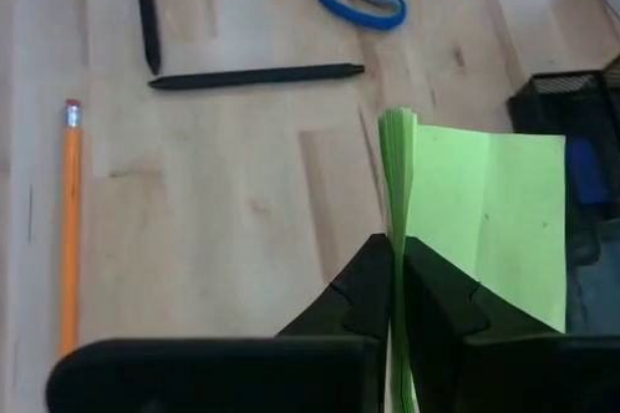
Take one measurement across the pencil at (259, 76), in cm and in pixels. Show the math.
Physical size ≈ 14.5 cm
Edges: (148, 85), (363, 69)
Size in the image = √((363 − 148)² + (85 − 69)²) = 216 px
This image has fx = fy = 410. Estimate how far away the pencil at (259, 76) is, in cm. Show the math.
Depth = focal length × physical size / size in the image = 410 × 14.5 / 216 = 27.5 cm
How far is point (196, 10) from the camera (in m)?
0.291
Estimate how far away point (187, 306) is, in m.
0.237
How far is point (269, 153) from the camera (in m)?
0.268
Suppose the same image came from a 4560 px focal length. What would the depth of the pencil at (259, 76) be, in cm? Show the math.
Depth = focal length × physical size / size in the image = 4560 × 14.5 / 216 = 306.1 cm
